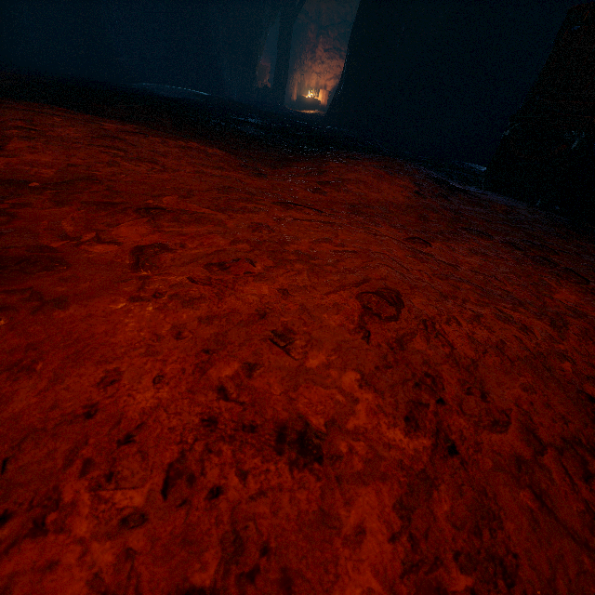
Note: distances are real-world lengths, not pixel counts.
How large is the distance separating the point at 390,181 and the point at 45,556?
273cm

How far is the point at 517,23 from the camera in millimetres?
6000

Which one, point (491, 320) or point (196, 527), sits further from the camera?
point (491, 320)

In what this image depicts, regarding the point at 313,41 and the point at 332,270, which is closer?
the point at 332,270

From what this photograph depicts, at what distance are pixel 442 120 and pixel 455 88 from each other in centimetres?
62

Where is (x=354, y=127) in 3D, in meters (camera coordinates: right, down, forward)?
(1.42, -4.21, 7.38)

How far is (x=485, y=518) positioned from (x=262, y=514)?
0.36 m

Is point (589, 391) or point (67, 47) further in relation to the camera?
point (67, 47)

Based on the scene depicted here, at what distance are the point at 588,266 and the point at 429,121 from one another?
6.82 meters

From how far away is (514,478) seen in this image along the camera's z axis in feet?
1.80

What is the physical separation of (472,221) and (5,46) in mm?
10716

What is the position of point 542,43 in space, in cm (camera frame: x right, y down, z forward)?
(502, -521, 610)

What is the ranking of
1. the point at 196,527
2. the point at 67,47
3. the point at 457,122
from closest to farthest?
the point at 196,527 < the point at 457,122 < the point at 67,47

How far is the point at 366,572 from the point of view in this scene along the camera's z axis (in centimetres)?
39

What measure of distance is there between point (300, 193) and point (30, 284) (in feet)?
5.50

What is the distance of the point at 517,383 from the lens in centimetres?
78

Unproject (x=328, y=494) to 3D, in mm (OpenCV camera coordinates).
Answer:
(46, 289, 438)

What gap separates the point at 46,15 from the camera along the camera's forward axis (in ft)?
24.7

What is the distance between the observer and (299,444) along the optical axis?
1.66 feet

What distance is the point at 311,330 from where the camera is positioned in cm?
76

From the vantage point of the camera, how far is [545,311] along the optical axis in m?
1.26

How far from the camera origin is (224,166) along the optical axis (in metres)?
2.25

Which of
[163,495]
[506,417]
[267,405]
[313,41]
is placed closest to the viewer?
[163,495]
